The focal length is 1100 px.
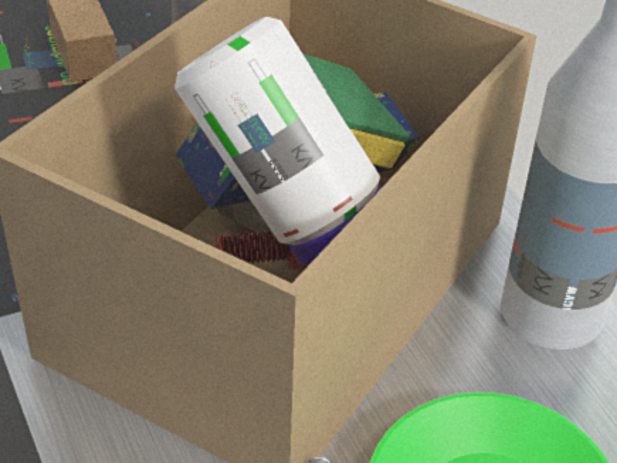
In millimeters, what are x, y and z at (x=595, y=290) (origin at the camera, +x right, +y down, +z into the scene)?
(191, 39, 723)

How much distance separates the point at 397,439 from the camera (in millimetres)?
673

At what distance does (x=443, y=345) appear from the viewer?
758 millimetres

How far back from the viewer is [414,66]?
2.651 feet

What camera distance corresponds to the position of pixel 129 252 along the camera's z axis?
0.608m

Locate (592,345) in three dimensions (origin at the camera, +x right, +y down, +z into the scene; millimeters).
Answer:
(199, 80, 762)

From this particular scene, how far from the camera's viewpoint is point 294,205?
622 millimetres

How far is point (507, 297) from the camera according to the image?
768 mm

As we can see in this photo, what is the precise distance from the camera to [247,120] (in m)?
0.609

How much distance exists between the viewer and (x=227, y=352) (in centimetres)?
61.3

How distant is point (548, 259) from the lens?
71.1 centimetres

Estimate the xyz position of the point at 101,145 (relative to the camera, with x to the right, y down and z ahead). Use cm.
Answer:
(-12.8, -5.3, 70.5)
